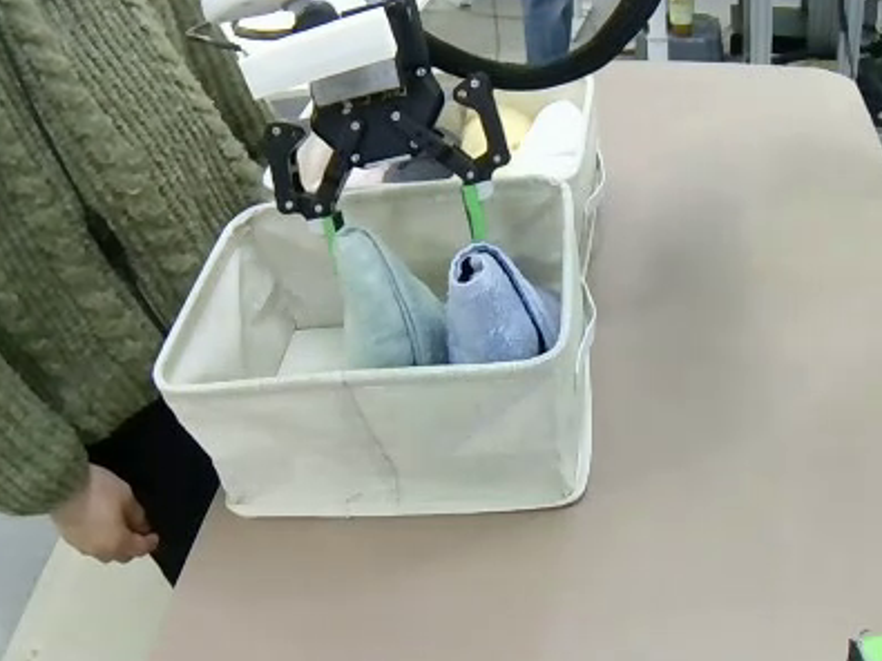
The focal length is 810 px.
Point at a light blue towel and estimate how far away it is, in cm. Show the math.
Pixel: (505, 318)
Opposite edges: (503, 253), (503, 360)
Apparent span = 360 - 253 = 107 px
Real span ≈ 6.6 cm
Distance = focal length · real span / apparent span = 810 · 6.6 / 107 = 50.0 cm
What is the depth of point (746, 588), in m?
0.524
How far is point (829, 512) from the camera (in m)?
0.554
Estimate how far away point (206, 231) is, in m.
0.672
